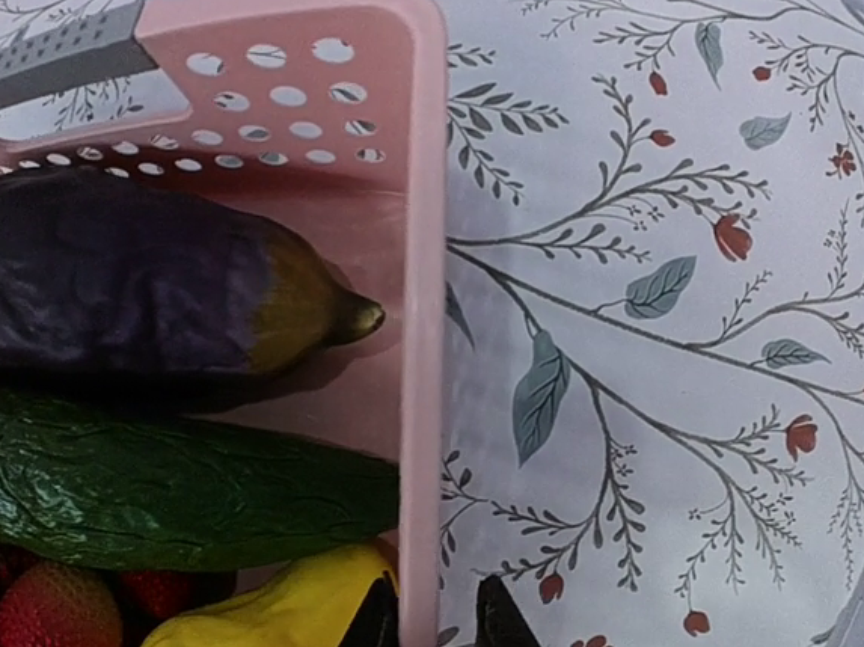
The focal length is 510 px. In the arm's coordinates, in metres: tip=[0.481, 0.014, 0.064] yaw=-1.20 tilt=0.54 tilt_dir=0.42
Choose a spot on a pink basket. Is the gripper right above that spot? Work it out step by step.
Pink basket: pixel (312, 76)
Spot straight below the gripper: (442, 522)
Gap right in the picture ≈ -0.023 m
Gap up in the picture ≈ 0.107 m
Picture right, in the arm's axes = (cos(yaw), sin(yaw)) = (cos(-1.20), sin(-1.20)) = (0.362, -0.932)
Picture up, in the arm's axes = (-sin(yaw), cos(yaw)) = (0.932, 0.362)
Move = gap right * picture right + gap up * picture up = -0.023 * (0.362, -0.932) + 0.107 * (0.932, 0.362) = (0.091, 0.060) m
Goal = tip + move = (0.481, 0.014) + (0.091, 0.060) = (0.572, 0.074) m
Distance to move = sqrt(0.091^2 + 0.060^2) = 0.109 m
Lined up (within 0.02 m)? 0.109 >= 0.02, so no
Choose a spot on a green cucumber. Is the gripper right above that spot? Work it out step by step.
Green cucumber: pixel (85, 486)
Spot straight below the gripper: (442, 522)
Gap right in the picture ≈ -0.076 m
Gap up in the picture ≈ 0.020 m
Picture right, in the arm's axes = (cos(yaw), sin(yaw)) = (cos(-1.20), sin(-1.20)) = (0.362, -0.932)
Picture up, in the arm's axes = (-sin(yaw), cos(yaw)) = (0.932, 0.362)
Move = gap right * picture right + gap up * picture up = -0.076 * (0.362, -0.932) + 0.020 * (0.932, 0.362) = (-0.009, 0.078) m
Goal = tip + move = (0.481, 0.014) + (-0.009, 0.078) = (0.472, 0.092) m
Distance to move = sqrt((-0.009)^2 + 0.078^2) = 0.079 m
Lined up (within 0.02 m)? 0.079 >= 0.02, so no
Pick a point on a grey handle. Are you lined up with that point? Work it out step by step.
Grey handle: pixel (94, 49)
Spot straight below the gripper: (442, 522)
Gap right in the picture ≈ -0.065 m
Gap up in the picture ≈ 0.108 m
Picture right, in the arm's axes = (cos(yaw), sin(yaw)) = (cos(-1.20), sin(-1.20)) = (0.362, -0.932)
Picture up, in the arm's axes = (-sin(yaw), cos(yaw)) = (0.932, 0.362)
Move = gap right * picture right + gap up * picture up = -0.065 * (0.362, -0.932) + 0.108 * (0.932, 0.362) = (0.077, 0.100) m
Goal = tip + move = (0.481, 0.014) + (0.077, 0.100) = (0.558, 0.114) m
Distance to move = sqrt(0.077^2 + 0.100^2) = 0.126 m
Lined up (within 0.02 m)? 0.126 >= 0.02, so no
